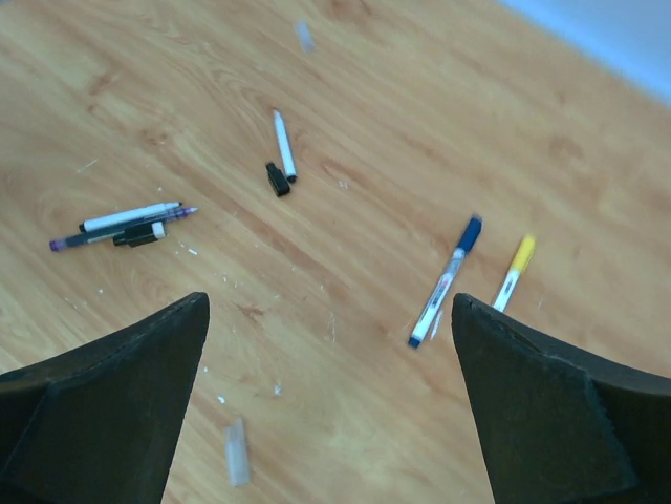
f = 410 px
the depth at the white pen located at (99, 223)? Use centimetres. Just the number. 34.4
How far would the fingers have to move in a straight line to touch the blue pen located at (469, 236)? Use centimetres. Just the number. 26.8
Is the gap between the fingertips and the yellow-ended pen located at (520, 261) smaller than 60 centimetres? Yes.
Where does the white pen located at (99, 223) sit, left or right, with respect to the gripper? left
